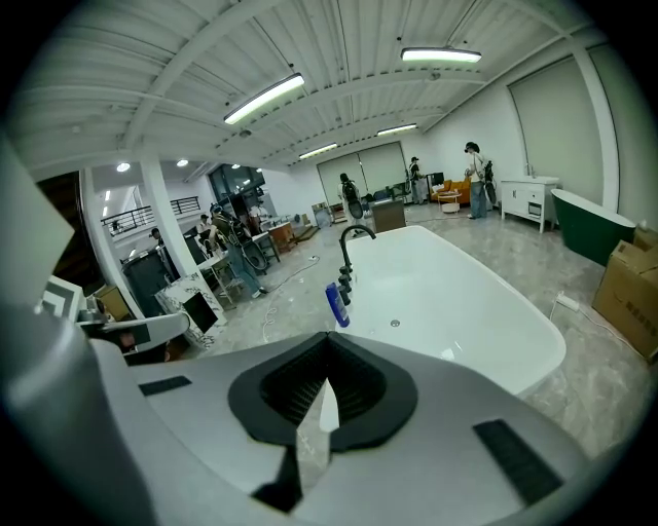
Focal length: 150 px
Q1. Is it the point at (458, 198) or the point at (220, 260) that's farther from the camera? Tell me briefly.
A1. My answer is the point at (458, 198).

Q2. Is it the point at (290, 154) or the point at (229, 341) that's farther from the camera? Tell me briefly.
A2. My answer is the point at (290, 154).

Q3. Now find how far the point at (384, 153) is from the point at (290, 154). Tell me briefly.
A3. Approximately 3.28 meters.

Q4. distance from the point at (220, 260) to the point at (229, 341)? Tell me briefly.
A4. Around 1.18 meters, point to point.

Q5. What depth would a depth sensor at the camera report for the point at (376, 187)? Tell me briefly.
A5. Roughly 5.33 meters.

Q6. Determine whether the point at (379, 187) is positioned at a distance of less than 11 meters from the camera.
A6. Yes.

